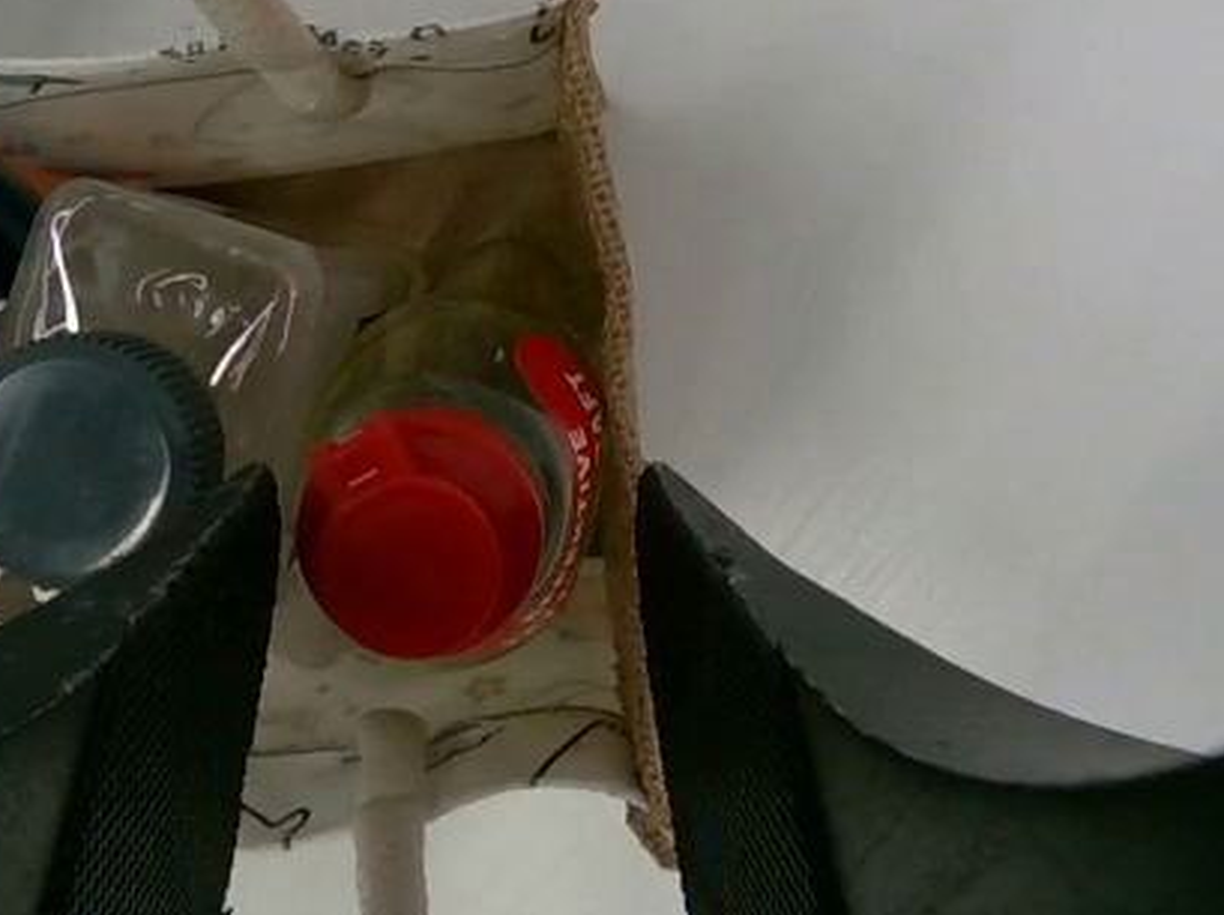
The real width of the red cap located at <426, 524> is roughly 3 centimetres.
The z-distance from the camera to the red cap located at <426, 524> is 12 centimetres.
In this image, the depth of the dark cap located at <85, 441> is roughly 15 centimetres.
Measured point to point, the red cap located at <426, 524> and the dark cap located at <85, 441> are 6 centimetres apart.
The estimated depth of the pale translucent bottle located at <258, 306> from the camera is 17 centimetres.
